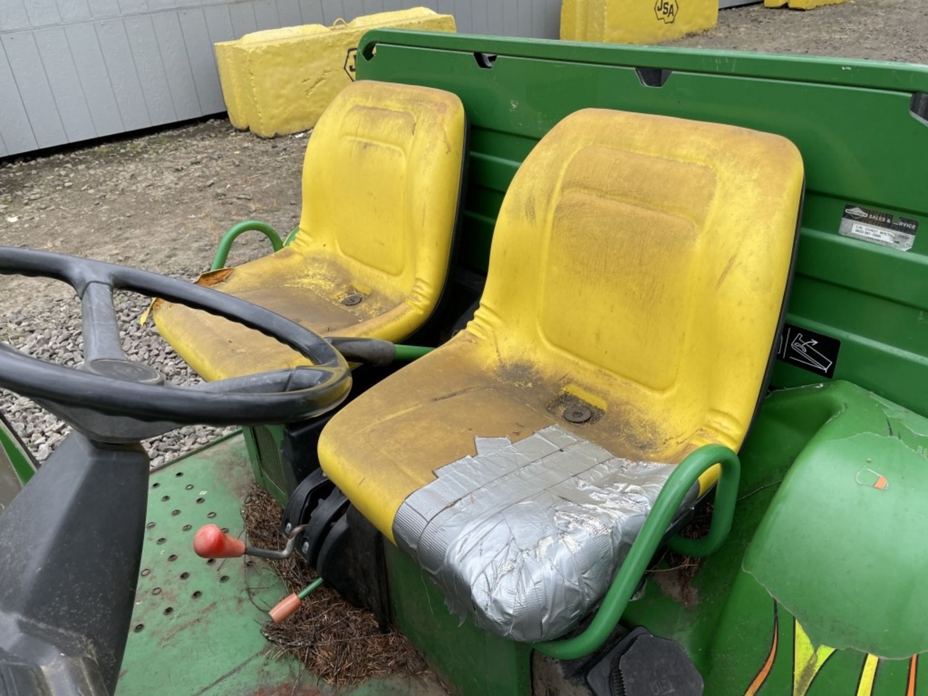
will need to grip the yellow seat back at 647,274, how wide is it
about 45.0 cm
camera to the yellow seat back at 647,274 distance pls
about 137.7 cm
